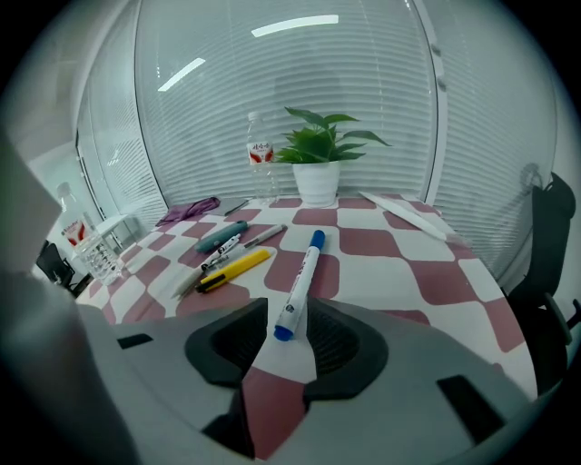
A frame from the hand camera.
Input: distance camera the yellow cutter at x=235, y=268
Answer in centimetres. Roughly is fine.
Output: 16cm or so.
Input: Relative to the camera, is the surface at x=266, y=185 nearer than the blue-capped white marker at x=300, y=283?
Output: no
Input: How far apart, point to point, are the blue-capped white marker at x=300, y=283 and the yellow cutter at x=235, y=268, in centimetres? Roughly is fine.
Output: Close to 9cm.
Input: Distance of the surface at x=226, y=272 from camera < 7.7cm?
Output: no
